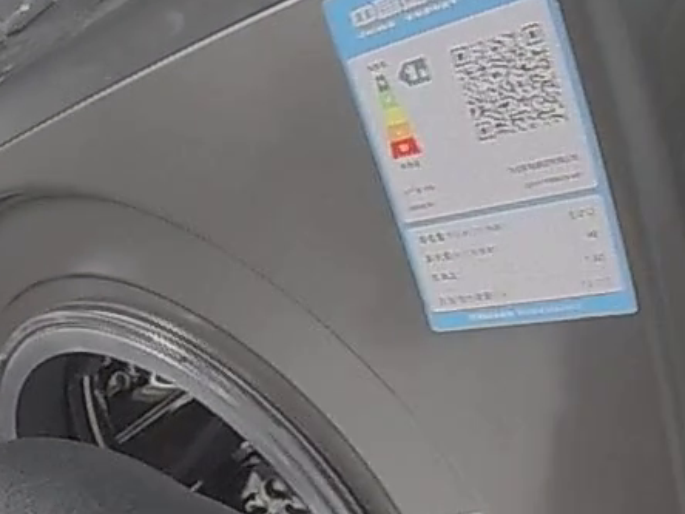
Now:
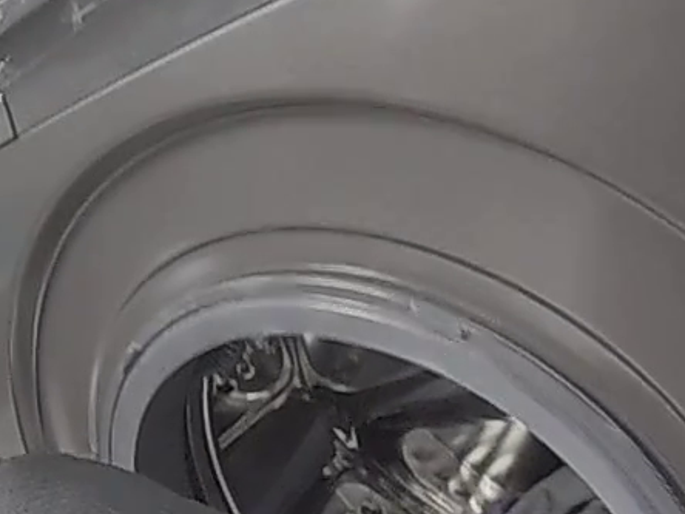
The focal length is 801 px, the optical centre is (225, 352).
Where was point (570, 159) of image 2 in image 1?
[218, 243]
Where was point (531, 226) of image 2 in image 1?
[214, 286]
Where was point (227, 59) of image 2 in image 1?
[21, 160]
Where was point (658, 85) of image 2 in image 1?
[256, 195]
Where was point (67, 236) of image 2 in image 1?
out of view
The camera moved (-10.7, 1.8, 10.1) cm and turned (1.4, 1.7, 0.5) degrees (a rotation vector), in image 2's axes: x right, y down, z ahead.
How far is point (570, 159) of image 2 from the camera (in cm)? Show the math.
In image 1: (218, 243)
Lens distortion: too large to triangulate
Depth by eye ~ 20.9 cm
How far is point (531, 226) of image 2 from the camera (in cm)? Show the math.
In image 1: (214, 286)
Lens distortion: too large to triangulate
Depth by eye ~ 23.2 cm
